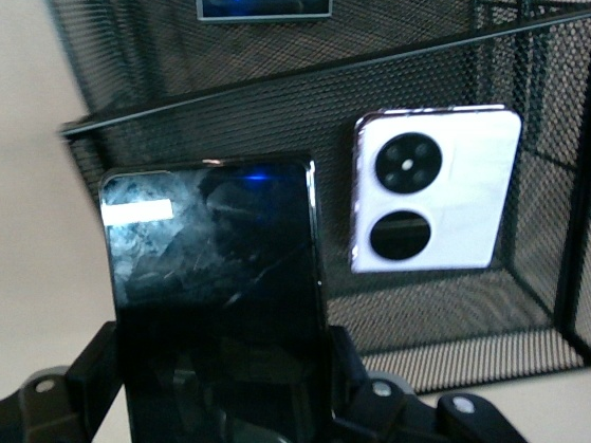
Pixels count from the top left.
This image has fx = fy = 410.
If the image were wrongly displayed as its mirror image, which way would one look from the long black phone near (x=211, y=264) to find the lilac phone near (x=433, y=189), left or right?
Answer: left
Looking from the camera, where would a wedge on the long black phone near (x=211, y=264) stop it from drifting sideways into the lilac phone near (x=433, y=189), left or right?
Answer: right
